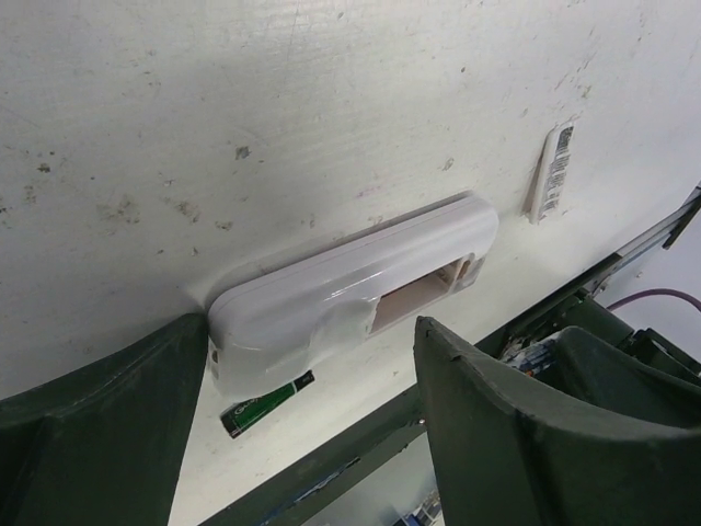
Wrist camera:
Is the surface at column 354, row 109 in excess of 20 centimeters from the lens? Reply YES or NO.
NO
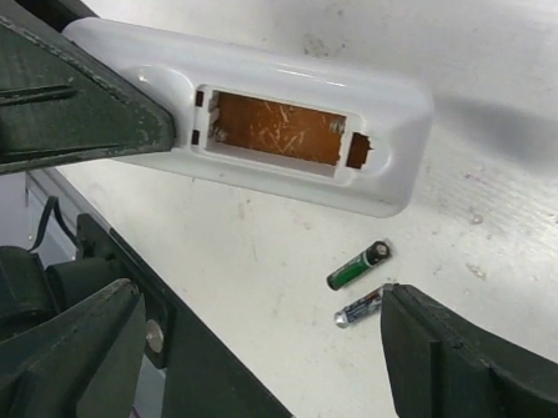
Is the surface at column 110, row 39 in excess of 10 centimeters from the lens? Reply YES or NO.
YES
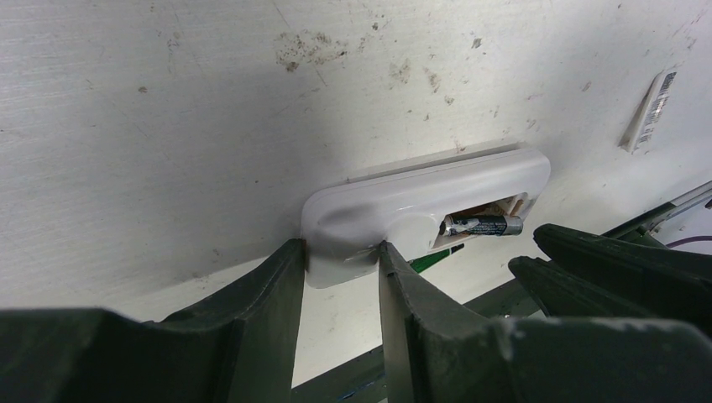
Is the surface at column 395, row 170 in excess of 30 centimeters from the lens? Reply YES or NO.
NO
